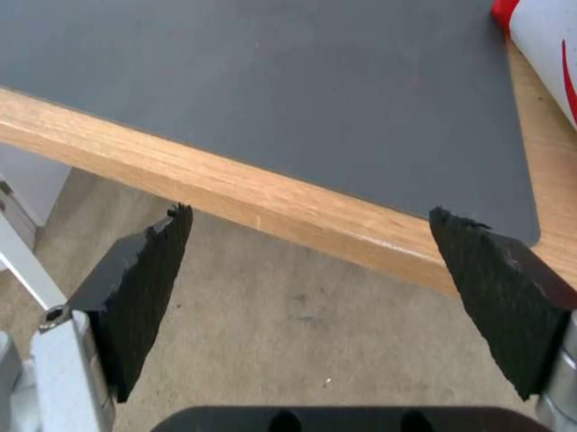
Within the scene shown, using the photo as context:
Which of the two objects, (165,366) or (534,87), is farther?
(165,366)

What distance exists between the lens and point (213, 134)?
27.6cm

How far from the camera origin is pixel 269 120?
0.283 meters

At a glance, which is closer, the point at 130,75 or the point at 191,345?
the point at 130,75

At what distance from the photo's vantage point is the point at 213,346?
0.958m

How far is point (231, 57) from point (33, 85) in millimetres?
219

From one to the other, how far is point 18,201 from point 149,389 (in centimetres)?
69.0

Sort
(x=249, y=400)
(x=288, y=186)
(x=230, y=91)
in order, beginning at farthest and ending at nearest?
(x=249, y=400)
(x=230, y=91)
(x=288, y=186)

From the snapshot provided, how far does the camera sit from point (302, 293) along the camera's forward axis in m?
1.029

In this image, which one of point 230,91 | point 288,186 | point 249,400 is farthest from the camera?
point 249,400

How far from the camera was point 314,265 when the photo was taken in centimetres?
107.7

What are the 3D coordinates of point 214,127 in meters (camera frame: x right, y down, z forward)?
(-0.070, -0.065, 0.280)

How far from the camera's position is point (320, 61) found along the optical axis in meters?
0.331

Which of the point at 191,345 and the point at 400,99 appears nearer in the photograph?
the point at 400,99

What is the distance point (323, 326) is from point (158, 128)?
0.806 meters

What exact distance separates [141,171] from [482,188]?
29.3 centimetres

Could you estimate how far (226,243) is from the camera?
1139 mm

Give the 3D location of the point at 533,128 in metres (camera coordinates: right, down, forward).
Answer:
(0.227, -0.062, 0.268)

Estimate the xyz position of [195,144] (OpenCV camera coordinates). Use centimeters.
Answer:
(-8.6, -5.0, 27.0)

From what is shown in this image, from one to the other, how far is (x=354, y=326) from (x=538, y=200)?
2.595 feet

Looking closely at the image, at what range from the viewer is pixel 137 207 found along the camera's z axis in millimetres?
1199

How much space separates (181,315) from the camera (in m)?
1.008

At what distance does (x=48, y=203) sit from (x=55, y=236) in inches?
4.33
